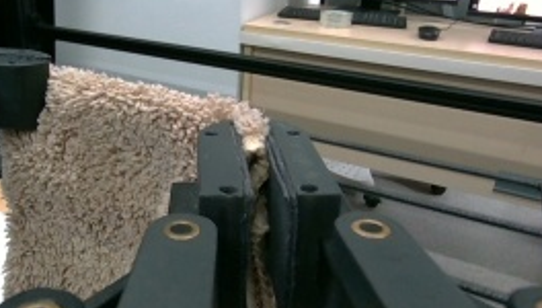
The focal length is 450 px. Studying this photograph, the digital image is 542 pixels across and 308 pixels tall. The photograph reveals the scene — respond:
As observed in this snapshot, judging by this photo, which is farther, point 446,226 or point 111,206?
point 446,226

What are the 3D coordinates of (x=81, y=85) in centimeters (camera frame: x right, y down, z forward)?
(-6.9, -2.5, 15.3)

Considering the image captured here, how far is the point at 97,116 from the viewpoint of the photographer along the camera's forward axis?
0.489 ft

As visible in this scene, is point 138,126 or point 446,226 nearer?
point 138,126

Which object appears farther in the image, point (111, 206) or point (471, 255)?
point (471, 255)

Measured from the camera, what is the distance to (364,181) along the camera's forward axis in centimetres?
191.9

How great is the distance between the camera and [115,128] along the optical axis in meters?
0.148

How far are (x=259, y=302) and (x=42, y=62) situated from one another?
0.113 meters

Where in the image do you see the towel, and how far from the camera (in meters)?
[93,169], 0.152 meters

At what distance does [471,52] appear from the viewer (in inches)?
50.04

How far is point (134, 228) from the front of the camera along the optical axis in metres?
0.153

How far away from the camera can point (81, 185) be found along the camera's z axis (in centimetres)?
15.4

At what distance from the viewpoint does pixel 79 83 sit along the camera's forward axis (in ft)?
0.507

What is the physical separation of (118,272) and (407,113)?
133.5cm

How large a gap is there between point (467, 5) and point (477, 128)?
0.494m

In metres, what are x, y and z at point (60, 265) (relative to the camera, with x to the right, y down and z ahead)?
(-0.080, 0.043, 0.162)

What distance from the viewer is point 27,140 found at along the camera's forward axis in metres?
0.153

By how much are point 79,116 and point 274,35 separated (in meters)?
1.315
